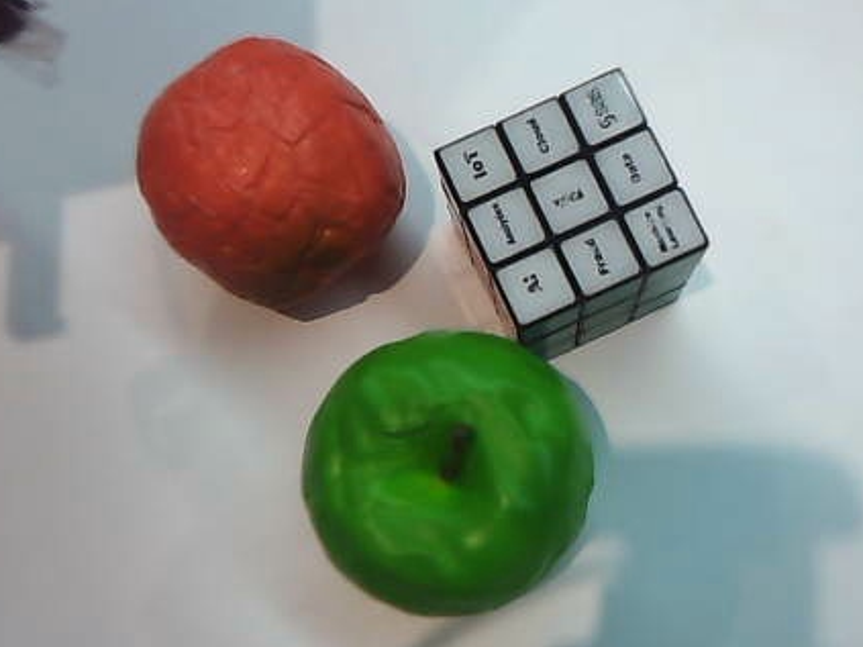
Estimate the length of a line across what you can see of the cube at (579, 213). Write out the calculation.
Real size: about 5.8 cm
Endpoints: (476, 265), (669, 169)
Apparent size = sqrt((669 - 476)^2 + (265 - 169)^2) = 216 px
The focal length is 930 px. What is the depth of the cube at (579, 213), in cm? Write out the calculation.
Distance = focal length * real size / apparent size = 930 * 5.8 / 216 = 25.0 cm
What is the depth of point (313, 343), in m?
0.306
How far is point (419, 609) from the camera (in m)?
0.239
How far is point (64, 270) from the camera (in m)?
0.312
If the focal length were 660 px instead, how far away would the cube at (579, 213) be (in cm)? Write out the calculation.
Distance = focal length * real size / apparent size = 660 * 5.8 / 216 = 17.7 cm
